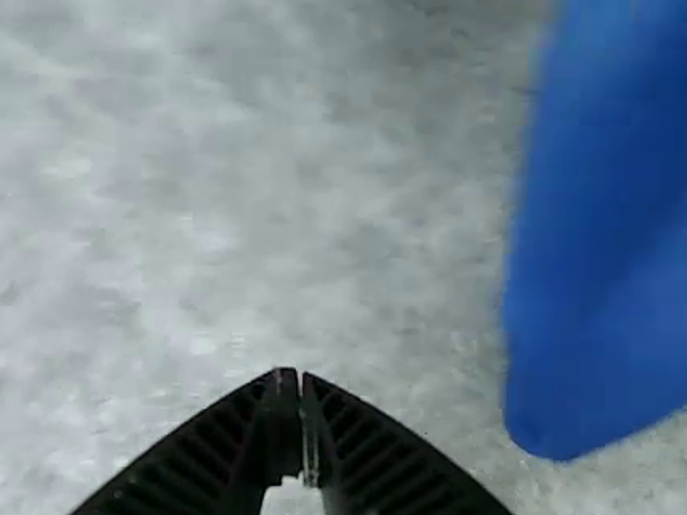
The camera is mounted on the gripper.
By my estimate, the point at <366, 485> is 10 cm from the camera.
By my estimate, the point at <557, 409> is 21 cm from the camera.
By my estimate, the point at <494, 451> is 21 cm from the camera.
